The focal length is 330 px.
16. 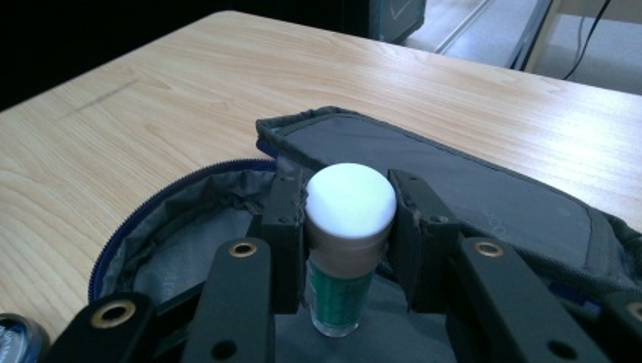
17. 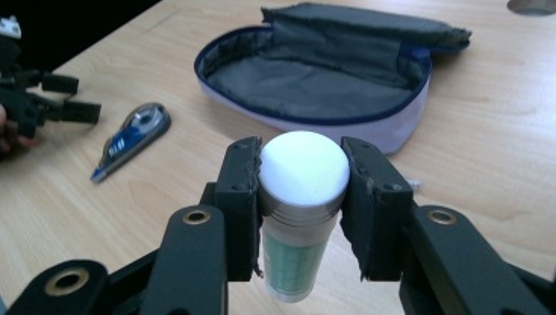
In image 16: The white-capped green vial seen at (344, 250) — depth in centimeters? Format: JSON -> {"estimate_cm": 8.7}
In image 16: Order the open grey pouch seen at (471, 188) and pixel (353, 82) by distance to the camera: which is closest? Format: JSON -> {"estimate": "open grey pouch seen at (471, 188)"}
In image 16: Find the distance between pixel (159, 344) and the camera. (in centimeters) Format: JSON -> {"estimate_cm": 6.3}
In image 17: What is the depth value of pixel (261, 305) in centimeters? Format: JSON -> {"estimate_cm": 20.9}
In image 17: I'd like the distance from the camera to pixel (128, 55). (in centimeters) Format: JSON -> {"estimate_cm": 47.7}
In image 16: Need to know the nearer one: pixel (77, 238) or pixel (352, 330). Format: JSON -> {"estimate": "pixel (352, 330)"}
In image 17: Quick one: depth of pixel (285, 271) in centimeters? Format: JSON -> {"estimate_cm": 12.5}
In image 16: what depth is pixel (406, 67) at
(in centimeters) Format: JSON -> {"estimate_cm": 34.2}
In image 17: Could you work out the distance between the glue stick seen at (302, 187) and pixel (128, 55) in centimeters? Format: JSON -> {"estimate_cm": 47.8}
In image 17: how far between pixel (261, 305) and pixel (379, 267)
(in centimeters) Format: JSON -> {"estimate_cm": 15.0}
